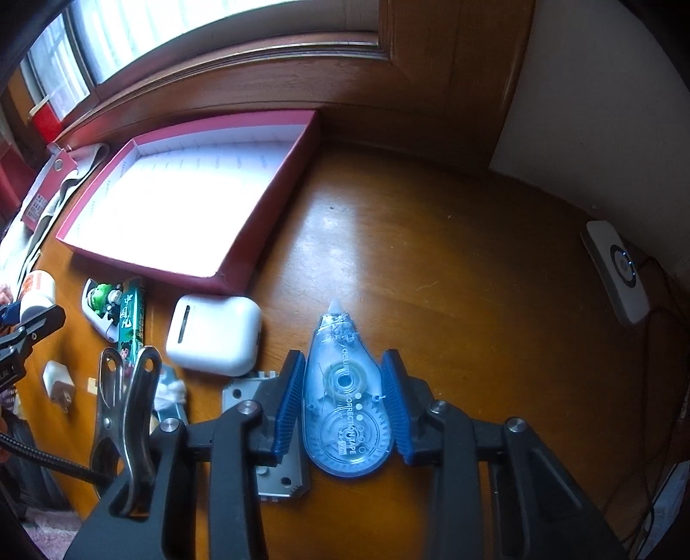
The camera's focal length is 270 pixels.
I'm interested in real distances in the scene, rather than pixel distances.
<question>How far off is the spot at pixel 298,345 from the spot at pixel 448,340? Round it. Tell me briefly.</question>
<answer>About 8 cm.</answer>
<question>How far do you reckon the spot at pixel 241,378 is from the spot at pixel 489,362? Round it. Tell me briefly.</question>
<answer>Somewhere around 13 cm.</answer>
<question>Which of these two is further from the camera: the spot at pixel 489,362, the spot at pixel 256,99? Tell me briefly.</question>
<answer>the spot at pixel 256,99</answer>
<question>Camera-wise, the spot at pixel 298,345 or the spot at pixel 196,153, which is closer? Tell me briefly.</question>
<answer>Should be the spot at pixel 298,345.</answer>
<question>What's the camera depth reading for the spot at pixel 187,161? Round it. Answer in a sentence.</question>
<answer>The depth is 22 cm.</answer>
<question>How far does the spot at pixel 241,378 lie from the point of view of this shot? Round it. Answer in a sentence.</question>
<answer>It's 12 cm away.</answer>
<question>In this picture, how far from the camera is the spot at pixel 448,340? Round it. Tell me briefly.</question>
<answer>Roughly 13 cm.</answer>
